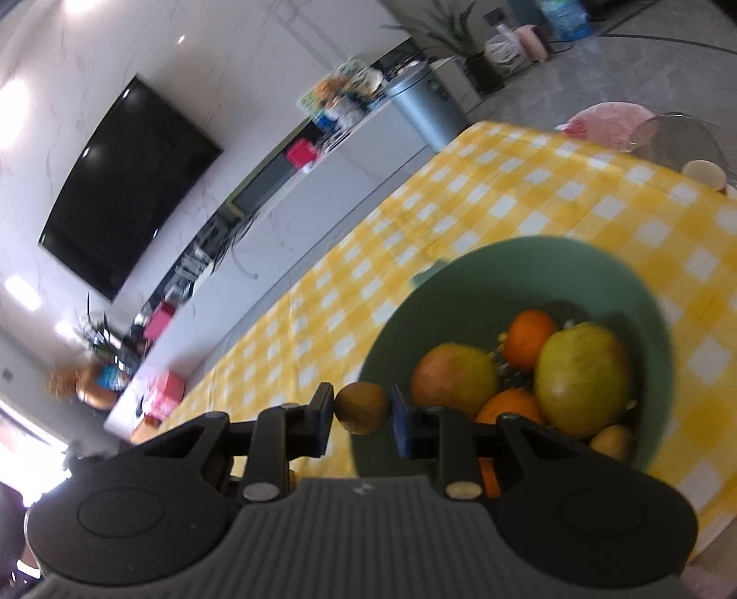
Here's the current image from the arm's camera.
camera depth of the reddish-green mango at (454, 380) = 21.3 centimetres
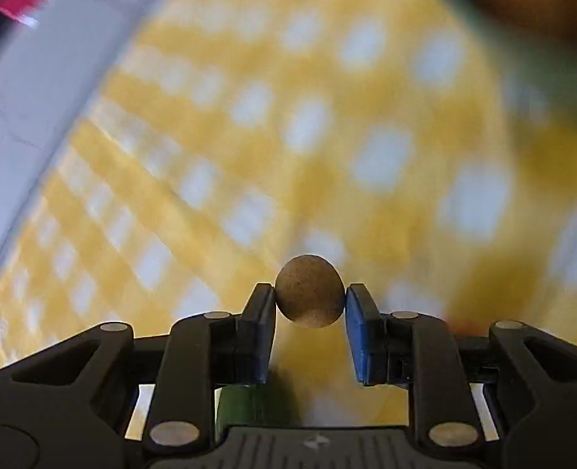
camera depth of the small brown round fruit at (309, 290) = 14.0 centimetres
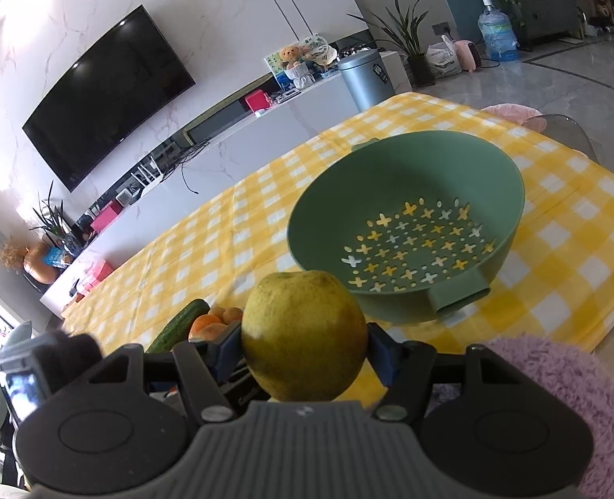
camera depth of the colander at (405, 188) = 31.0 centimetres
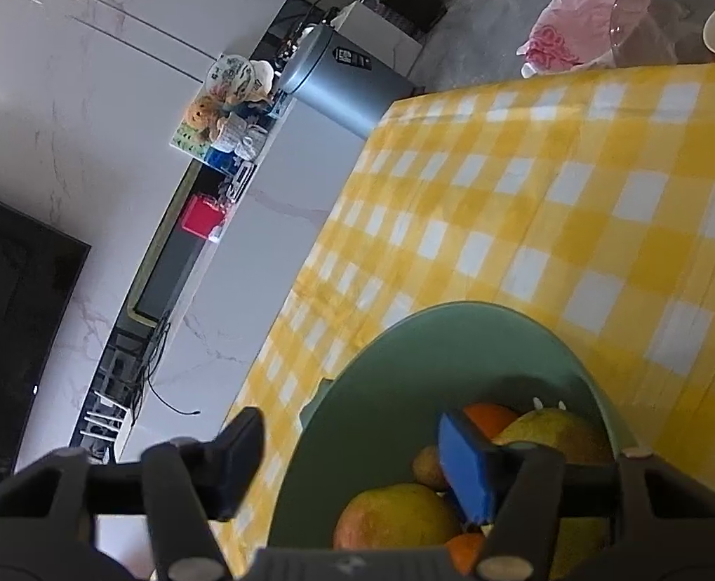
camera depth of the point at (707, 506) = 6.2 centimetres
